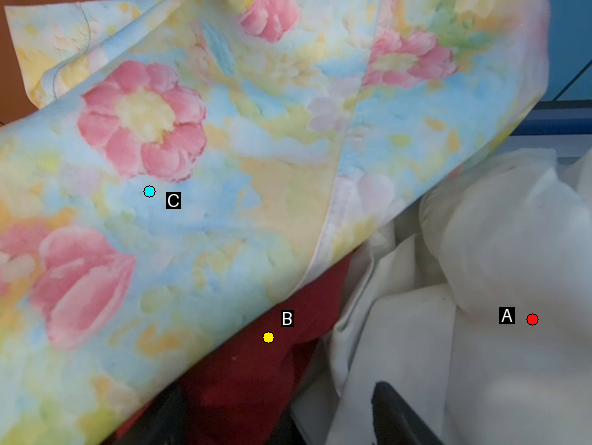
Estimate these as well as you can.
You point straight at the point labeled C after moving 4.4 centimetres to the left and 5.7 centimetres up.
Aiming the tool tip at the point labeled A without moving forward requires 8.3 centimetres to the right and 2.6 centimetres up.
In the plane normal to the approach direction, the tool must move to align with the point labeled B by 0.2 centimetres to the left and 2.0 centimetres up.
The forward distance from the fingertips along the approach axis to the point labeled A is 0.6 centimetres.
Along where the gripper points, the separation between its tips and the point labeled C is 3.2 centimetres.
